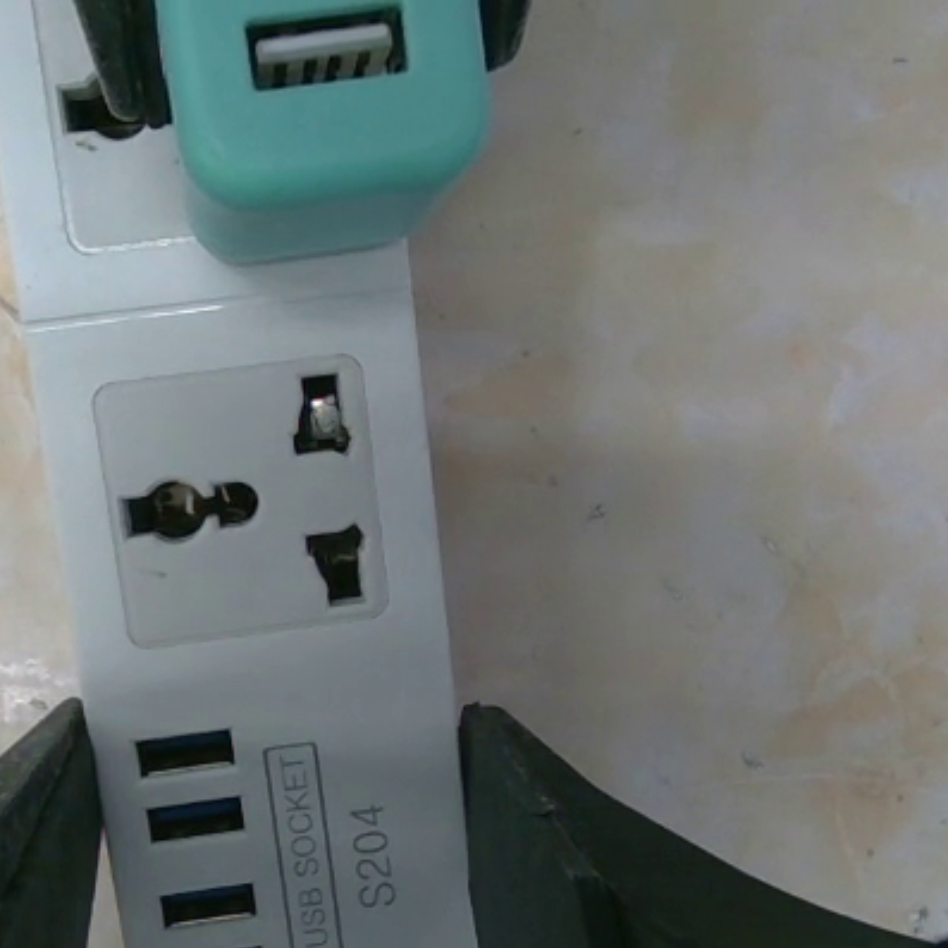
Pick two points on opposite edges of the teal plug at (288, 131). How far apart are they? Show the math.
Physical span: about 2.5 cm
Edge pixels: (175, 131), (485, 131)
Span in the image = 485 - 175 = 310 px
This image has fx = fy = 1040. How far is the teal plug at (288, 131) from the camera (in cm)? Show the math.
Distance from the camera = focal length * physical span / span in the image = 1040 * 2.5 / 310 = 8.4 cm
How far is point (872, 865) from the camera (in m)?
0.176
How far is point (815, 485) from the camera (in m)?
0.165
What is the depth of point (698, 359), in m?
0.161
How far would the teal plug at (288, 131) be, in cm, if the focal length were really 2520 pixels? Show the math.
Distance from the camera = focal length * physical span / span in the image = 2520 * 2.5 / 310 = 20.3 cm
